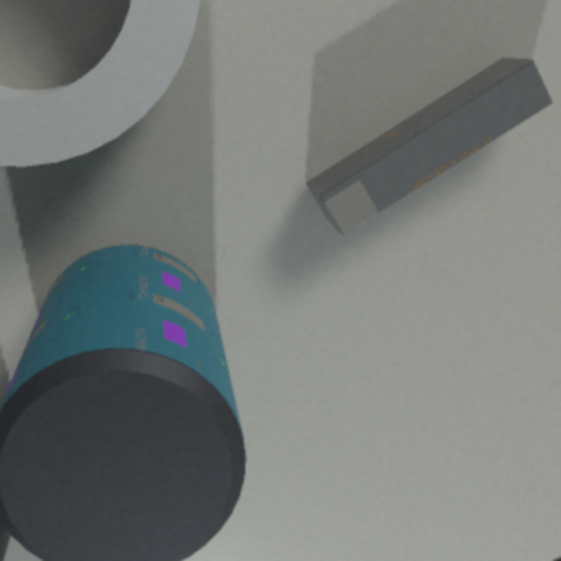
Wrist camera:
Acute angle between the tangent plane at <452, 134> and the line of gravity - 90°
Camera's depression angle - 73°
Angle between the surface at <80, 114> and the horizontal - 0°
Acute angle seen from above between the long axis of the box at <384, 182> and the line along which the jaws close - 32°
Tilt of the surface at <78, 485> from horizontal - 0°
